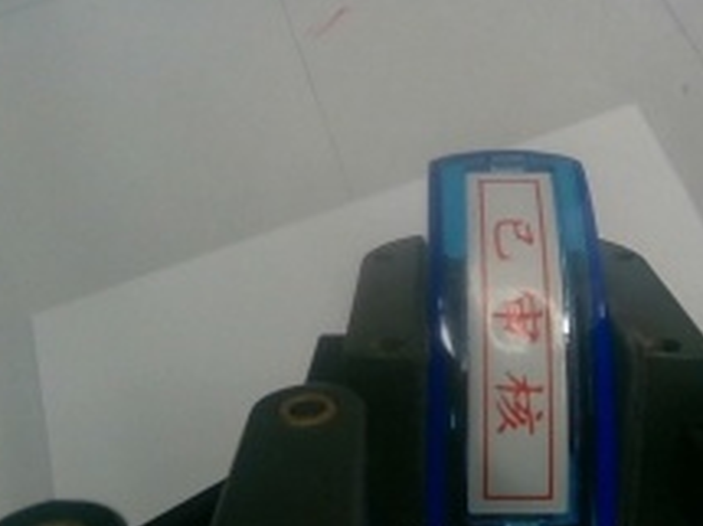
3D distance between the spot at pixel (256, 89) and the paper at (230, 341) (centimeters):
6.6
depth of the paper at (230, 341) (centimeters):
15.8
the blue stamp at (514, 357) ↔ the spot at pixel (652, 400) distance (centimeters):
1.5
the spot at pixel (580, 246)/the spot at pixel (256, 89) closer to camera:
spot at pixel (580, 246)
the spot at pixel (60, 161) to the spot at pixel (469, 80) straight line (centimeters):
10.3
farther one between the spot at pixel (492, 217) and the spot at pixel (60, 161):
spot at pixel (60, 161)
